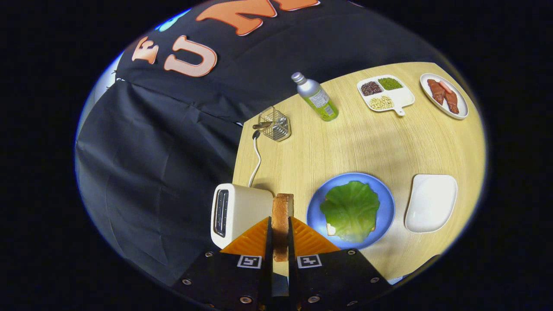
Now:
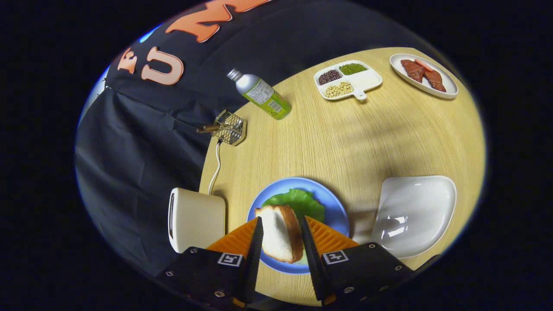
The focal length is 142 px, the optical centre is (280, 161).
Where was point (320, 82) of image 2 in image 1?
[364, 92]
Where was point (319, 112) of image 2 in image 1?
[365, 119]
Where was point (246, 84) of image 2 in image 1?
[309, 89]
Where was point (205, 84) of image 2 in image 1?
[238, 78]
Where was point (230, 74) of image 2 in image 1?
[296, 77]
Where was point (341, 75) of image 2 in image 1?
[381, 89]
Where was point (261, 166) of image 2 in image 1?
[314, 162]
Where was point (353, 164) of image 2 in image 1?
[394, 164]
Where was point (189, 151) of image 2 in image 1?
[214, 144]
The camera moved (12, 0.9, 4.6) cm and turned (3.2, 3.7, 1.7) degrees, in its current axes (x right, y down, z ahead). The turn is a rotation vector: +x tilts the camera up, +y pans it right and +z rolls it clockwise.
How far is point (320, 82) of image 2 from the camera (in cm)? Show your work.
Same point in image 1: (364, 92)
Lens distortion: too large to triangulate
Depth ≈ 31.3 cm
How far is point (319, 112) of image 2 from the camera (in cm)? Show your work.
Same point in image 1: (365, 119)
Lens distortion: too large to triangulate
Depth ≈ 29.7 cm
